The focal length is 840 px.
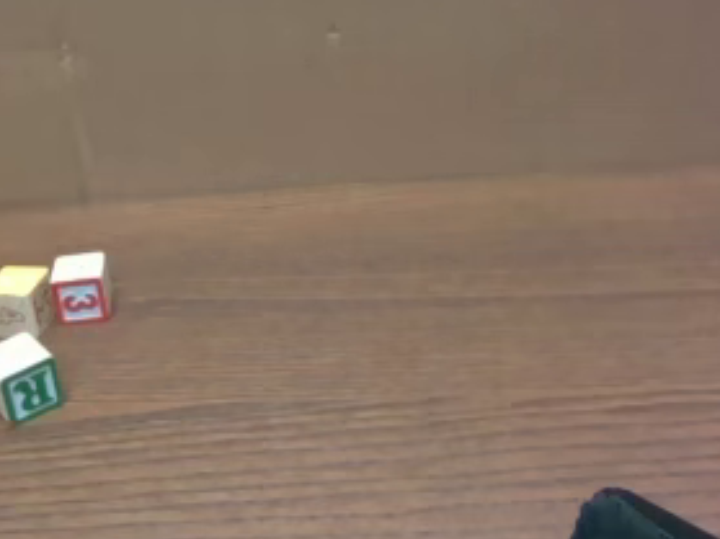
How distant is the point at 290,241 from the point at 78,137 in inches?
7.27

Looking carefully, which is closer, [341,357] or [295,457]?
[295,457]

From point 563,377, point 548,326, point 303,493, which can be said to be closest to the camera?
point 303,493

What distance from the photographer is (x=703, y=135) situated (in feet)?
2.076

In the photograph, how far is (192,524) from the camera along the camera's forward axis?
341 mm

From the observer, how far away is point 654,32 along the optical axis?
59.6cm

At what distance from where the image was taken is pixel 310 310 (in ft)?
1.574

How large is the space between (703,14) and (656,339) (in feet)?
0.836

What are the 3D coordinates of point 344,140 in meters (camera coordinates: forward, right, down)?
(0.614, -0.013, -0.093)

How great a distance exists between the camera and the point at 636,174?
0.630 meters

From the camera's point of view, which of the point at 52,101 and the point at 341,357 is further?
the point at 52,101

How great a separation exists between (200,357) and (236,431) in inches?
2.56

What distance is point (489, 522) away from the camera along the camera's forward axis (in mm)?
346

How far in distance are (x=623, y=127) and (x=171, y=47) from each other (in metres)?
0.318

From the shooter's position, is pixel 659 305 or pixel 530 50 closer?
pixel 659 305

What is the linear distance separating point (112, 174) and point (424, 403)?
0.325m

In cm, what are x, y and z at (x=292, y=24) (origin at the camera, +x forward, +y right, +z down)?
(57.2, -4.7, -16.8)

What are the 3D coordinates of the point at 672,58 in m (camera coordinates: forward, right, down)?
(0.606, 0.202, -0.142)

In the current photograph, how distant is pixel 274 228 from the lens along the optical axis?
57.3 cm

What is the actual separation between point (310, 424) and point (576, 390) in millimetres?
123

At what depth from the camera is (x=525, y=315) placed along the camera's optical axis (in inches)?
18.72

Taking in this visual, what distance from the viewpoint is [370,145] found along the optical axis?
0.617 meters

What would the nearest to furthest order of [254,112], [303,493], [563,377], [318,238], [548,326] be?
[303,493] < [563,377] < [548,326] < [318,238] < [254,112]
